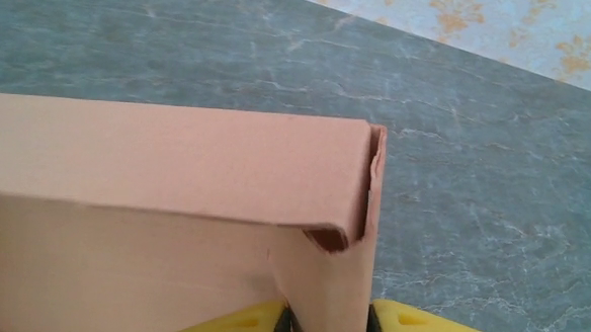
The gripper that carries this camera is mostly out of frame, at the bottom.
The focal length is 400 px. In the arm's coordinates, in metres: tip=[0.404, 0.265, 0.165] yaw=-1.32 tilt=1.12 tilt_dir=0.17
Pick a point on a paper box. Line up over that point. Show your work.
Paper box: at (261, 184)
Spot straight below the gripper: (329, 317)
Offset right in the image ≈ -0.019 m
Offset up in the image ≈ 0.012 m
Image right, in the arm's axes = (cos(yaw), sin(yaw)) = (cos(-1.32), sin(-1.32)) = (0.248, -0.969)
Image up, in the arm's axes = (-sin(yaw), cos(yaw)) = (0.969, 0.248)
Move = offset right × image right + offset up × image up = -0.019 × (0.248, -0.969) + 0.012 × (0.969, 0.248) = (0.007, 0.021) m
New position = tip + move = (0.404, 0.265) + (0.007, 0.021) = (0.411, 0.286) m
Distance to move = √(0.007² + 0.021²) = 0.022 m
Lined up already (within 0.02 m)? 0.022 ≥ 0.02, so no
